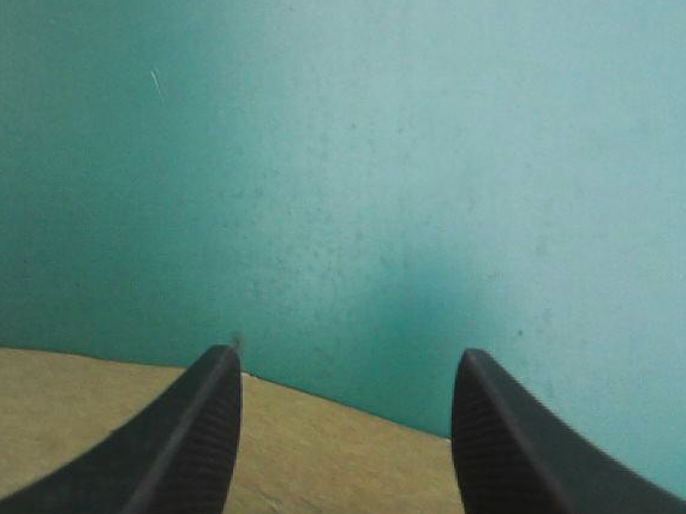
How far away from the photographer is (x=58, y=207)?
1.002 feet

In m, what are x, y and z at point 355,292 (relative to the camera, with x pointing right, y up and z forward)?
(0.006, -0.017, 0.284)

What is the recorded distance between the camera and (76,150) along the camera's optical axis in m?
0.30

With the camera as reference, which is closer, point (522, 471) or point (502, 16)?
point (522, 471)

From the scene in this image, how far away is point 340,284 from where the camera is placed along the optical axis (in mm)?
285

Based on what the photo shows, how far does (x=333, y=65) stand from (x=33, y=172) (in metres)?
0.17

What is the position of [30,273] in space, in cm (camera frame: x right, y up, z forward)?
(-16.0, -0.8, 30.6)

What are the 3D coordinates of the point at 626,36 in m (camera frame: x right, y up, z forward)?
(0.129, 0.101, 0.270)

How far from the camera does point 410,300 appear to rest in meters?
0.28

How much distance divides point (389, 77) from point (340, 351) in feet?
0.44

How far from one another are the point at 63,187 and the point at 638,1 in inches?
11.50

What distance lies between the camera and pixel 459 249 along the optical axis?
0.911 ft

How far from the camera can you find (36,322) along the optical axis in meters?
0.30

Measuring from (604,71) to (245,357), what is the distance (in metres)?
0.21

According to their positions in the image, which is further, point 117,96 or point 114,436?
point 117,96

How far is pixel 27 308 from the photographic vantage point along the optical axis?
1.003 feet

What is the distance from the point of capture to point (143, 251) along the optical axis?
29.9 cm

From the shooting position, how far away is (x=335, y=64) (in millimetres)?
288

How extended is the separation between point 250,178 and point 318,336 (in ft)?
0.28

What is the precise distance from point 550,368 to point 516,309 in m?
0.03

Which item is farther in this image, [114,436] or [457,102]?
[457,102]
